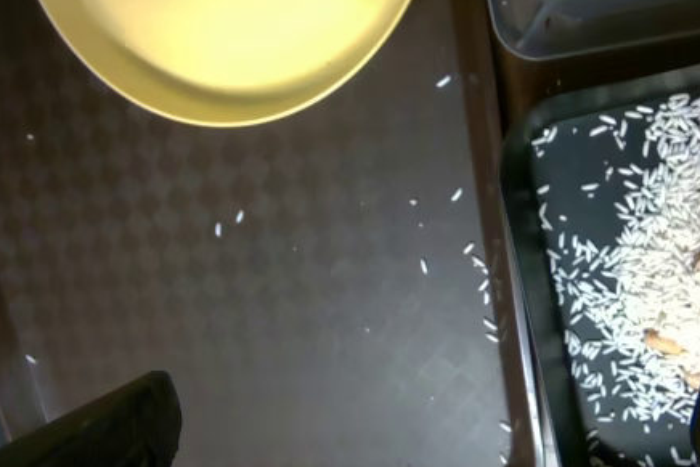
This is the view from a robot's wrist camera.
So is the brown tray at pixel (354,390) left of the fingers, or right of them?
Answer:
Left
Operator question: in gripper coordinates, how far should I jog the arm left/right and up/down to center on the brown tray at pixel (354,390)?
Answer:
3.7 cm left / 10.6 cm down
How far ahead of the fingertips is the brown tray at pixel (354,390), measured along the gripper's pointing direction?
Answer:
Approximately 12.7 cm
